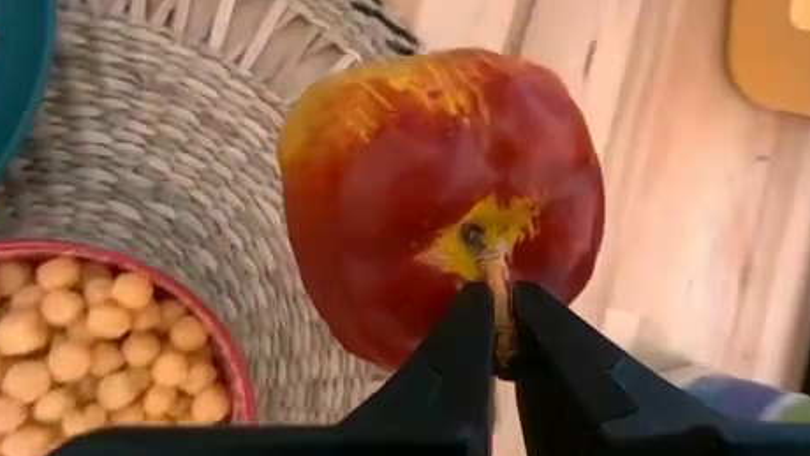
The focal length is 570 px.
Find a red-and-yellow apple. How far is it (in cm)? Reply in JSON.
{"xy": [442, 203], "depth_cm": 10.2}
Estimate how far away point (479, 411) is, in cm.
6.1
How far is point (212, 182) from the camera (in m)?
0.218
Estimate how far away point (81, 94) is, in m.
0.202
